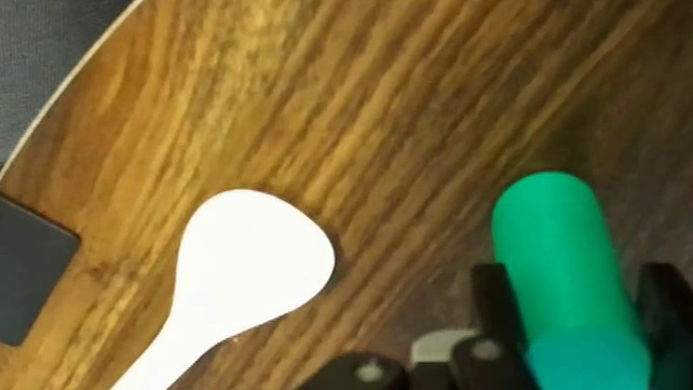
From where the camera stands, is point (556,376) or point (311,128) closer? point (556,376)
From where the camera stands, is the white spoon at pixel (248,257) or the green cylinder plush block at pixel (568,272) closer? the green cylinder plush block
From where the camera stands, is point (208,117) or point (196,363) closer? point (208,117)
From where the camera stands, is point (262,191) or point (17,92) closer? point (262,191)
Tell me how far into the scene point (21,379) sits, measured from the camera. approx. 256 millimetres
